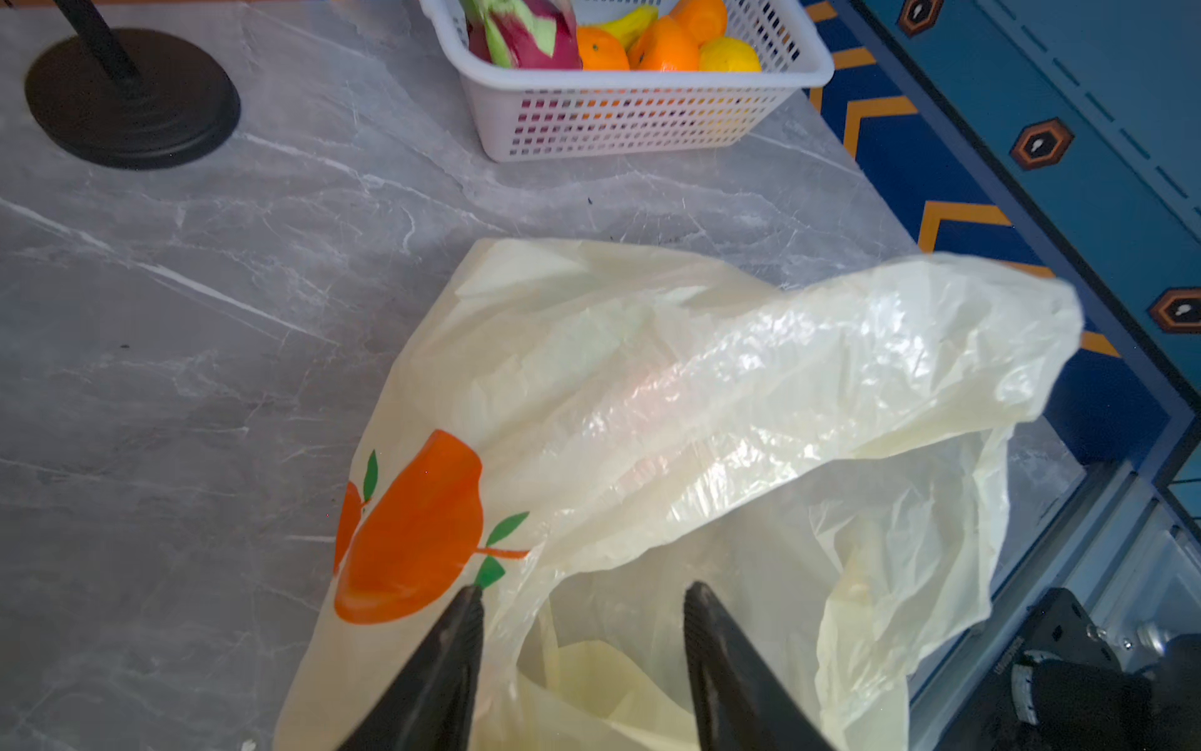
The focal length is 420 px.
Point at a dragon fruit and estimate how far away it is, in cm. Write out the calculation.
Position in the image: (519, 32)
Edges: (468, 34), (575, 34)
Span in pixels = 575 - 468 = 107 px
Real span ≈ 7.7 cm
Depth = focal length · real span / span in pixels = 420 · 7.7 / 107 = 30.2 cm
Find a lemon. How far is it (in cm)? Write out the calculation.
Position in the image: (727, 56)
Edges: (700, 54), (756, 55)
Span in pixels = √((756 - 700)² + (55 - 54)²) = 56 px
Real span ≈ 5.3 cm
Depth = focal length · real span / span in pixels = 420 · 5.3 / 56 = 39.8 cm
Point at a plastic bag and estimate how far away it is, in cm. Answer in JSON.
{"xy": [640, 387], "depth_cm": 12.1}
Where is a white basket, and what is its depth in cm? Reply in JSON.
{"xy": [544, 113], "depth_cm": 32.1}
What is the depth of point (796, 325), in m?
0.122
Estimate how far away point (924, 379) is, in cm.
12.9
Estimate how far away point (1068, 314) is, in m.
0.137
